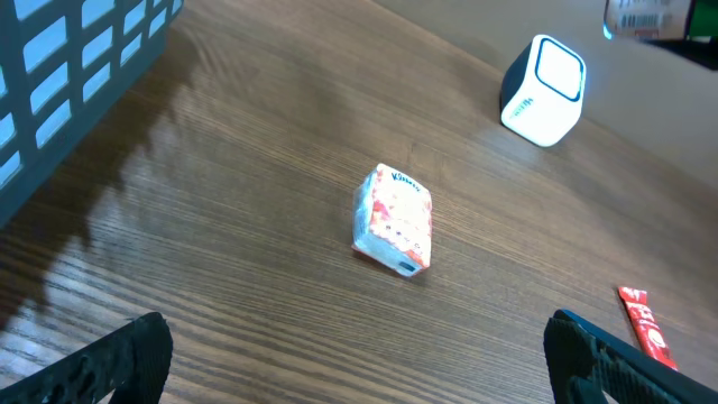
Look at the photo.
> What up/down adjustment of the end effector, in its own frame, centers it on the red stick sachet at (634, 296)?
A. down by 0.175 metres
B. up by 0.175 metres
A
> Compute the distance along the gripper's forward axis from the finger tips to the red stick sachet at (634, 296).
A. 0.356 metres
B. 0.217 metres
B
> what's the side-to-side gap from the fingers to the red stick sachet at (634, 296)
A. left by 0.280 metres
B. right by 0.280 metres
B
